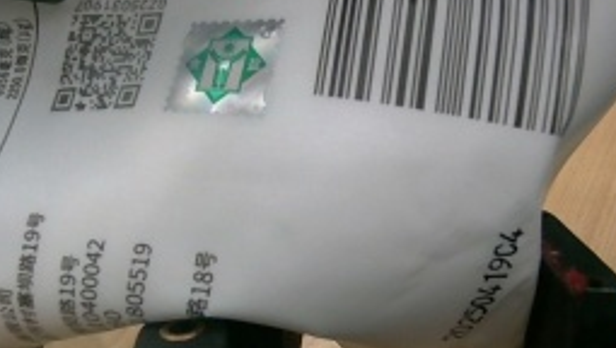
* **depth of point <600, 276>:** 68mm
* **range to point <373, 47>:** 65mm
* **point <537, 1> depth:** 63mm
